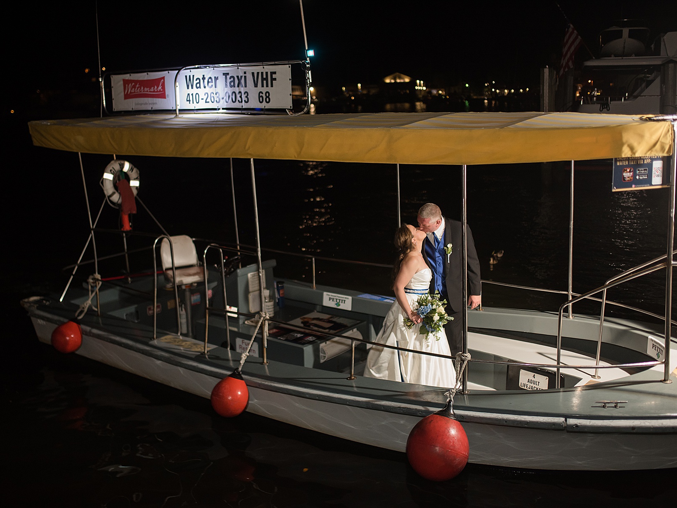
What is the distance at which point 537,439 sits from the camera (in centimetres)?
451

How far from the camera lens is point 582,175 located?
24808 mm

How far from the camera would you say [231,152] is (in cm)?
516

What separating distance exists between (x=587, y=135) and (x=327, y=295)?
4196 millimetres

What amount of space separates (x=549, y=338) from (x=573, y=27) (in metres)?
14.5

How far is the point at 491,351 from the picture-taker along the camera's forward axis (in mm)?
6193

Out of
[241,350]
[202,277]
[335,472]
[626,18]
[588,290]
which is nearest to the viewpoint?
[335,472]

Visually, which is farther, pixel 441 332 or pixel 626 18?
pixel 626 18

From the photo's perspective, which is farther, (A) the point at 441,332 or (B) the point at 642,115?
(A) the point at 441,332

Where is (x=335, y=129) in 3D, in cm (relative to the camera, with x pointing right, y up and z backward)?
(-2, 93, -455)

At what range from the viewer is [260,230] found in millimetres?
17890

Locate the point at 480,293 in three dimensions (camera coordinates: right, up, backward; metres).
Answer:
(1.25, -0.35, -5.41)

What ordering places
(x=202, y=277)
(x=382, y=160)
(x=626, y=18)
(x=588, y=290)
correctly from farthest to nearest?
(x=626, y=18) > (x=588, y=290) > (x=202, y=277) > (x=382, y=160)

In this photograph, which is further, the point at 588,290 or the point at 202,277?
the point at 588,290

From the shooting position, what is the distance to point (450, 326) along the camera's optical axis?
18.2 feet

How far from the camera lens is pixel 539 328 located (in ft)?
20.9

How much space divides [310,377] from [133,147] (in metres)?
2.80

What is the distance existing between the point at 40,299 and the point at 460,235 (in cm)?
553

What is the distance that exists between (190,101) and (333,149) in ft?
12.5

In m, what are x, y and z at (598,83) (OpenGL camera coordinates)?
(11.92, 7.82, -28.15)

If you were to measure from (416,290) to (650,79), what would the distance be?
23.9 meters

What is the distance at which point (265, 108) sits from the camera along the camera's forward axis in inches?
276

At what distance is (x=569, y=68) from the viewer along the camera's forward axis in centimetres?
1939
